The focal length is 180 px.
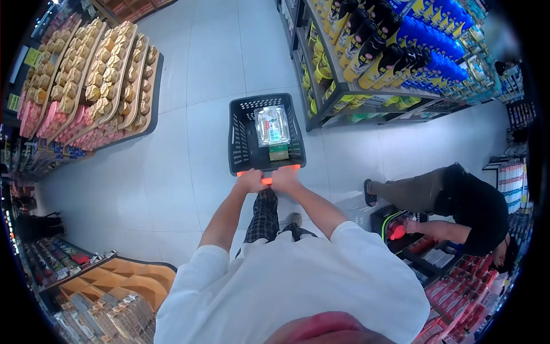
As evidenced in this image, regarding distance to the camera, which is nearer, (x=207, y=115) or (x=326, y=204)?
(x=326, y=204)

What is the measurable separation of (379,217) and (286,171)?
1309 millimetres

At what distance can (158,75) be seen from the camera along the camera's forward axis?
4.868 feet

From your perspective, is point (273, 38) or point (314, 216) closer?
point (314, 216)

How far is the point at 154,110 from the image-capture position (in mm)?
1444

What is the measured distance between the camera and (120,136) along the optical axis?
4.439 ft

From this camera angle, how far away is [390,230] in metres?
1.208

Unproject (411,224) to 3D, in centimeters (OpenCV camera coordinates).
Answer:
(83.4, 37.0, 75.2)

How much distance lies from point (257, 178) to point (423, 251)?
1.672 m

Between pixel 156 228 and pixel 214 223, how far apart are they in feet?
5.043

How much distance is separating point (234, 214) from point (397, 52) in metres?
0.723

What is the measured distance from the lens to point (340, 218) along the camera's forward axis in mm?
412

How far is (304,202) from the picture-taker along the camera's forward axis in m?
0.508

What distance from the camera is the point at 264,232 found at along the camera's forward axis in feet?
2.463

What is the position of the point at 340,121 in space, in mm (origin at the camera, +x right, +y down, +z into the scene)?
(578, -329, 1354)

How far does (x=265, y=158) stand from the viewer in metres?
1.371

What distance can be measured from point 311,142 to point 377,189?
748 millimetres

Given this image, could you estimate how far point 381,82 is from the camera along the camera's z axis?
589mm

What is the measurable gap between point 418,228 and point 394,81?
0.824 metres

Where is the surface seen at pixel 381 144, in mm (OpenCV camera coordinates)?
(1062, -171, 1447)

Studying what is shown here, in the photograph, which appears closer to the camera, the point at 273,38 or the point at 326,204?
the point at 326,204
